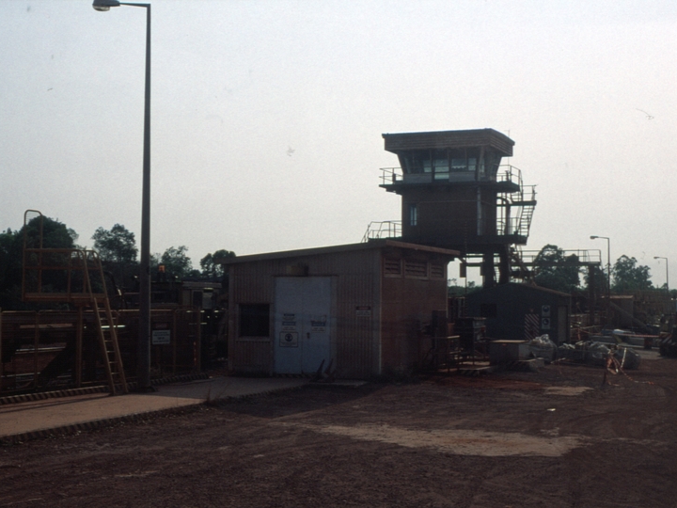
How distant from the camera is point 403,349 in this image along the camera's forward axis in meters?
22.9

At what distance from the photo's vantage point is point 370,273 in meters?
21.7

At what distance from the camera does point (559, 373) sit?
25.5 metres

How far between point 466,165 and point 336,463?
1526 inches

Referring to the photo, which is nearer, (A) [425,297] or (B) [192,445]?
(B) [192,445]

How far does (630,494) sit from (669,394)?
11975 mm

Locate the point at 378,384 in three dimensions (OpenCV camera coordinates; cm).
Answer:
(111, 361, 2081)

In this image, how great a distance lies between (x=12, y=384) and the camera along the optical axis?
1673 centimetres

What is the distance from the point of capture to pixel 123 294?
26.0 m

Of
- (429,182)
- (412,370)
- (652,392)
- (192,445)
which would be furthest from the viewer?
(429,182)

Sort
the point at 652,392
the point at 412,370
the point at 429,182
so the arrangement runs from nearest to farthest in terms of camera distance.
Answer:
1. the point at 652,392
2. the point at 412,370
3. the point at 429,182

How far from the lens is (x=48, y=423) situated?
12832 millimetres

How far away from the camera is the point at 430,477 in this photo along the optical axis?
370 inches

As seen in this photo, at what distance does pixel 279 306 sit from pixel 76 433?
10.5 meters

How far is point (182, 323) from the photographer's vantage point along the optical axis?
22.5 meters

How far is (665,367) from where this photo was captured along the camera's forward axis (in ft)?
94.9

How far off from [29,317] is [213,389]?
4624 mm

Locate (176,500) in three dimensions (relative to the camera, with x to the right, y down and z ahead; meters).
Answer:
(-1.77, 2.69, 8.28)

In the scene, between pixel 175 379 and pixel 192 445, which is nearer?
pixel 192 445

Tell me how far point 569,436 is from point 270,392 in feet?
26.5

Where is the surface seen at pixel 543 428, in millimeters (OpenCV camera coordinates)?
(3682, 3141, 13445)

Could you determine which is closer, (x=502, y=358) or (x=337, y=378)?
(x=337, y=378)

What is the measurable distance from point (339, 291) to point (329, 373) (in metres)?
2.42
